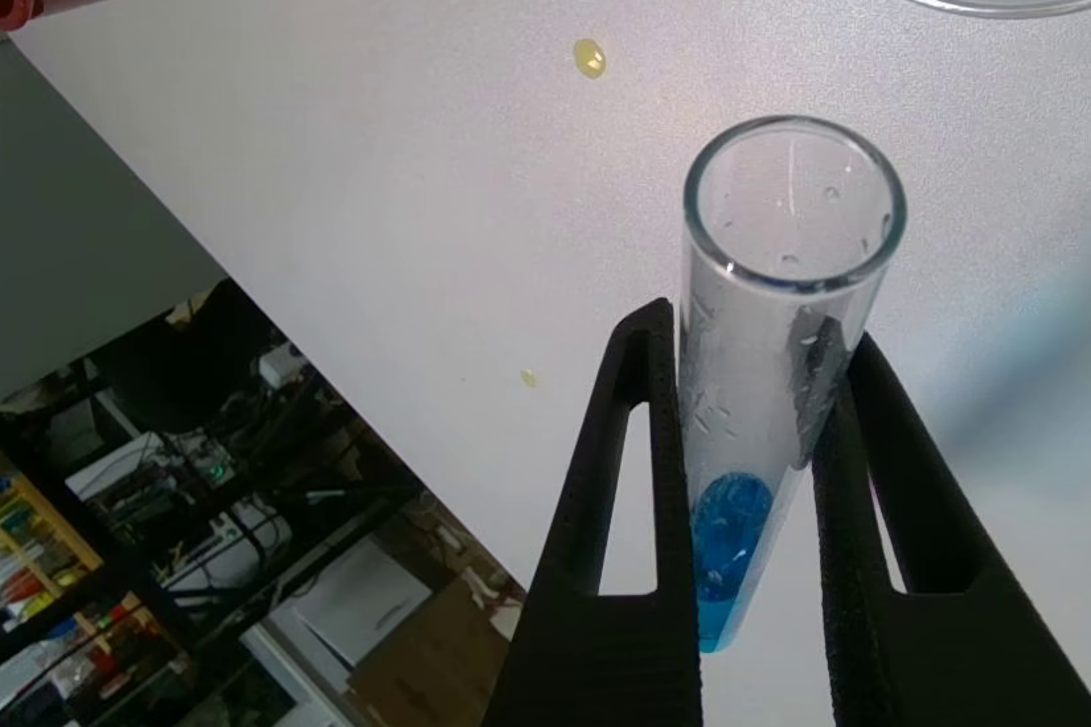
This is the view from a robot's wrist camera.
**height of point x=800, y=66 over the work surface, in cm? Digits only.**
0.0

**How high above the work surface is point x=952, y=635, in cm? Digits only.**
12.7

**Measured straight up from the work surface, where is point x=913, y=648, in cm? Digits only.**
13.0

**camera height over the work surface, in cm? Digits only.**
17.7

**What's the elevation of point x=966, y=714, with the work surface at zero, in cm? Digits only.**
13.4

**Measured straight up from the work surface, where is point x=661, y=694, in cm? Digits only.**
14.6

